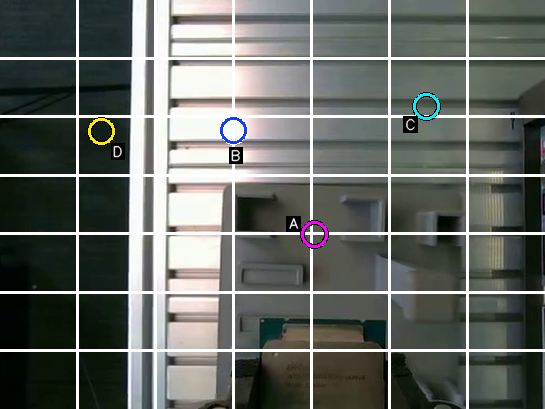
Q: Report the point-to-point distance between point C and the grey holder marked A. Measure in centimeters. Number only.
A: 15.9
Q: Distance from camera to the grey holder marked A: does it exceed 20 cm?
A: yep
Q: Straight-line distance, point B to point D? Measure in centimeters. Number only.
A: 102.4
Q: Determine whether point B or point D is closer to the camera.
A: point B
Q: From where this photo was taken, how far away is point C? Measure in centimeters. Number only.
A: 39.6
